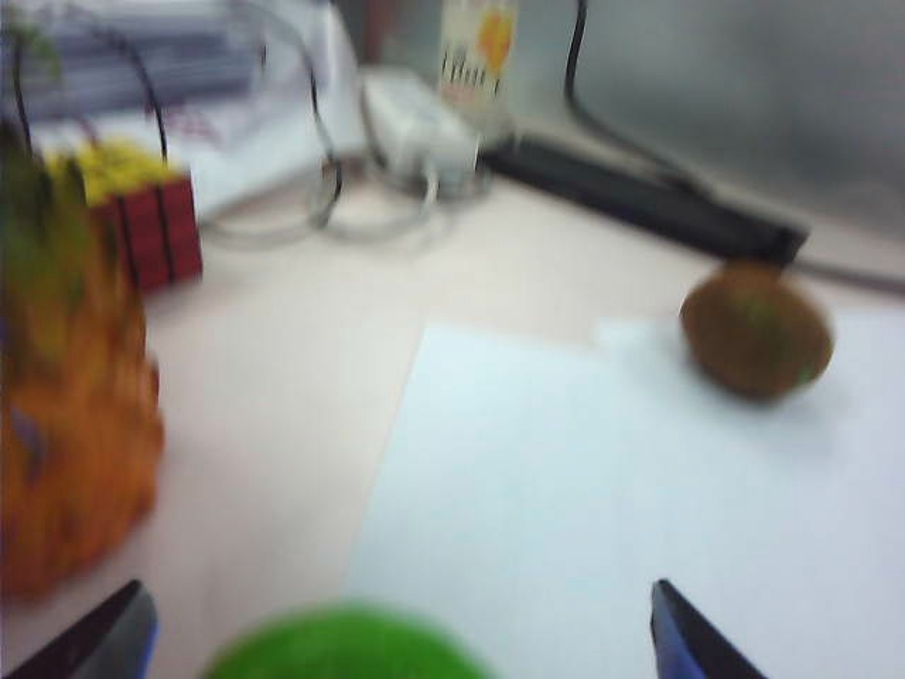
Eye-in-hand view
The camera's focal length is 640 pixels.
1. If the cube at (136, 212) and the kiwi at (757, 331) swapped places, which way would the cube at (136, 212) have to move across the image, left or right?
right
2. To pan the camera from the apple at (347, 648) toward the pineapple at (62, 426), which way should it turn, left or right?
left
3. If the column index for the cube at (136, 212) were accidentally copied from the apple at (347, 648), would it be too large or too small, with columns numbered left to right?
too large
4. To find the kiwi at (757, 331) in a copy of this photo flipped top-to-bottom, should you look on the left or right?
right
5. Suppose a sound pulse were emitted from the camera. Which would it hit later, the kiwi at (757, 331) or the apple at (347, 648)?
the kiwi
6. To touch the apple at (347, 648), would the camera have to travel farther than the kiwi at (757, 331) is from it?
no
